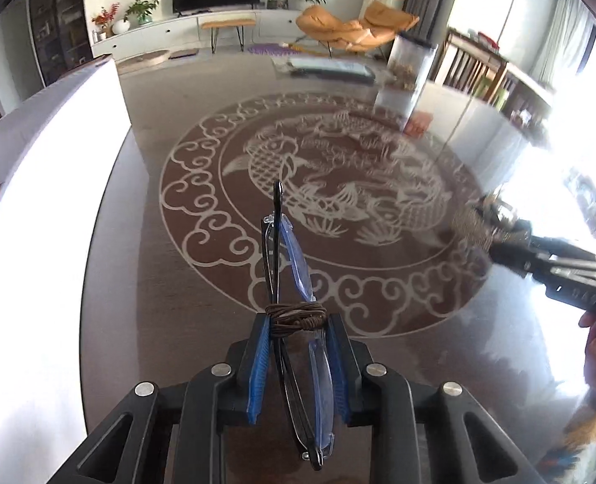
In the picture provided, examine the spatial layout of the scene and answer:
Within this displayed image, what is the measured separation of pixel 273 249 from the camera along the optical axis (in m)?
0.16

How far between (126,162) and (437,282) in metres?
0.32

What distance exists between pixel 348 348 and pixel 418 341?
96 mm

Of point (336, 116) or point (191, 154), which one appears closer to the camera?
point (191, 154)

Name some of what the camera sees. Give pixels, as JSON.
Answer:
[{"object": "brown cord bracelet", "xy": [297, 315]}]

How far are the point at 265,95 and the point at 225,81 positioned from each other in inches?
3.55

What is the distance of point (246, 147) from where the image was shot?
24.3cm

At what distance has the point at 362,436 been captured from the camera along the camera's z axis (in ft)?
0.39

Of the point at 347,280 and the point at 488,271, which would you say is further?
the point at 488,271

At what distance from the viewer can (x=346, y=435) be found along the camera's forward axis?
120 millimetres

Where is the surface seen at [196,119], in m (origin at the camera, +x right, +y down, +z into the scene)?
(-0.121, -0.150, 0.268)

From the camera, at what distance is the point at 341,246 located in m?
0.19

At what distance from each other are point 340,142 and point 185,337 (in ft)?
0.79

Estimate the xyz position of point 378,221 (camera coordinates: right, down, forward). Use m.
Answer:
(0.068, -0.018, 0.210)

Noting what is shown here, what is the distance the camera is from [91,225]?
16.9cm

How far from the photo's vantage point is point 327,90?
0.35 meters

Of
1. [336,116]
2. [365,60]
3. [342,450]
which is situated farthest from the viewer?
[365,60]

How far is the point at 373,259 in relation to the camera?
0.19 meters
